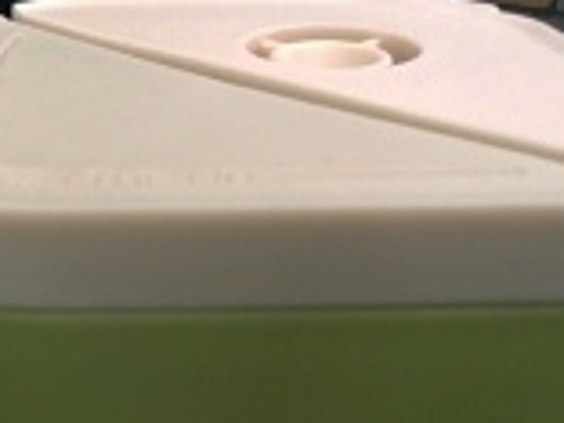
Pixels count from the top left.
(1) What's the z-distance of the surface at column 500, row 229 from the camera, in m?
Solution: Approximately 0.055 meters
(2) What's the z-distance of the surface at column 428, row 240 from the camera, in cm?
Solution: Approximately 5.5 centimeters
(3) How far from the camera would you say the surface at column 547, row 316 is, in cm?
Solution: Approximately 5.8 centimeters
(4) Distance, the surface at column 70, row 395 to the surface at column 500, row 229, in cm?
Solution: Approximately 3.2 centimeters
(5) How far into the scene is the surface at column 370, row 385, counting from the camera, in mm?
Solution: Approximately 58 millimeters
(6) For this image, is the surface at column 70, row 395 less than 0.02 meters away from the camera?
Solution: No
